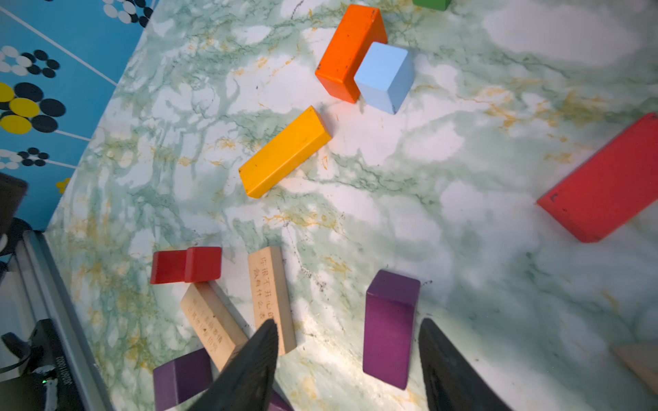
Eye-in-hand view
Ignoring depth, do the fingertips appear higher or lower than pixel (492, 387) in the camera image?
Higher

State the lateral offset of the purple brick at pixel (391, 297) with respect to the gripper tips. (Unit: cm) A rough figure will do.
right by 3

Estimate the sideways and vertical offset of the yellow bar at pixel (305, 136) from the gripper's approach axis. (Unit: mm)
left by 32, up by 47

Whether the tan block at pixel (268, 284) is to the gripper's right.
No

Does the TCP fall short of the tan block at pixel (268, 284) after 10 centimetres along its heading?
No

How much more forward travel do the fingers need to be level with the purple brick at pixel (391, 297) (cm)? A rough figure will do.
4

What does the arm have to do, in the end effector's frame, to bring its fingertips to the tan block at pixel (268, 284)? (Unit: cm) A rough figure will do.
left by 6, down by 5, forward by 7

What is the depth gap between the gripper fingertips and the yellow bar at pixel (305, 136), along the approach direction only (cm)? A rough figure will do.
13

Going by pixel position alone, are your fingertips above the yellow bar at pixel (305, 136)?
No

